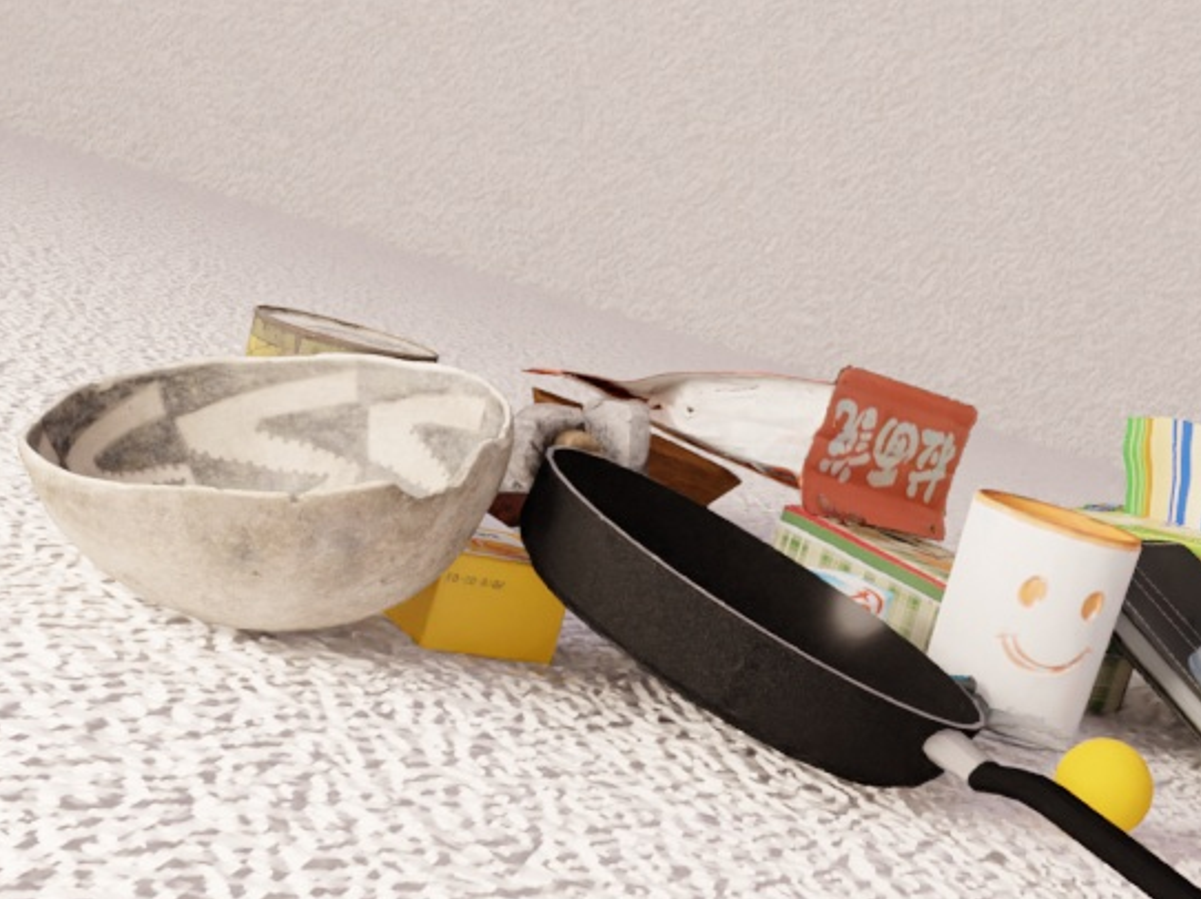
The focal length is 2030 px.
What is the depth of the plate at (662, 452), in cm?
115.5
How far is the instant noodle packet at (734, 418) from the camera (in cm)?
118.0
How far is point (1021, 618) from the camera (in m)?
0.929
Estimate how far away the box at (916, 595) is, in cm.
112.3
